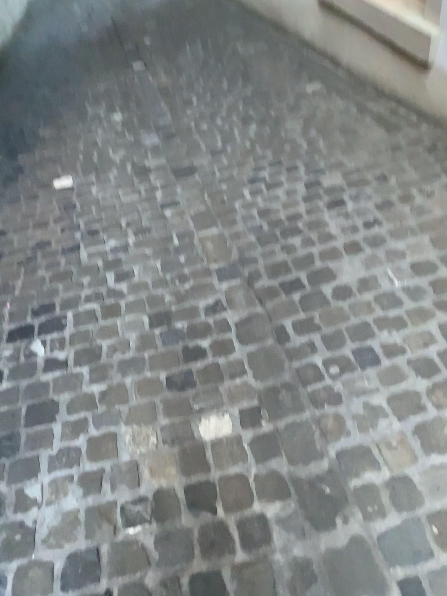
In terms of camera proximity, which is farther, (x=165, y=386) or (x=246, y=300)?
(x=246, y=300)

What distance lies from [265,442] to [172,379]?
1.22 feet

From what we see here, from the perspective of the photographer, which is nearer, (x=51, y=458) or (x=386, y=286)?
(x=51, y=458)

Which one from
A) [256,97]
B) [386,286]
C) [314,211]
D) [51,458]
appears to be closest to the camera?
[51,458]

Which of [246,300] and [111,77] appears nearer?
[246,300]

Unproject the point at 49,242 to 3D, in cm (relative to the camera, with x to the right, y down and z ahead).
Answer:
(-82, -23, 234)

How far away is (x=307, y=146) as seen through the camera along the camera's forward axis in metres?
2.61

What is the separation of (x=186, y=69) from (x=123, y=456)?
11.6 ft

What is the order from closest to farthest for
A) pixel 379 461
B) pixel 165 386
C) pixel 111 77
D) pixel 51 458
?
pixel 379 461, pixel 51 458, pixel 165 386, pixel 111 77

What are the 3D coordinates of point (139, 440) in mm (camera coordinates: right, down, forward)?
(-237, 425, 1416)

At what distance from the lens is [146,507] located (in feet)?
4.16

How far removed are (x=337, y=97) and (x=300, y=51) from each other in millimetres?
1079

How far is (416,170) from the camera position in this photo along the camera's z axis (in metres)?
2.22

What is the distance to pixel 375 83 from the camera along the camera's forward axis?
293 centimetres

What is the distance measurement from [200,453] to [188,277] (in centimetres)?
79

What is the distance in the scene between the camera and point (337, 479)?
4.14 ft

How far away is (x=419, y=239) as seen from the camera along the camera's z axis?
186 cm

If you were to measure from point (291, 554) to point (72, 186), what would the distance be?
2.25m

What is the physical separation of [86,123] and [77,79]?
118 cm

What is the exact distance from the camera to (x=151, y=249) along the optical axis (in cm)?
216

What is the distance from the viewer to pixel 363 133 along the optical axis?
260 cm

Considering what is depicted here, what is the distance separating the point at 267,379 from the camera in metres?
1.53

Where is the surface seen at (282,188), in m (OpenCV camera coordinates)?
(0.28, -0.49, 2.34)
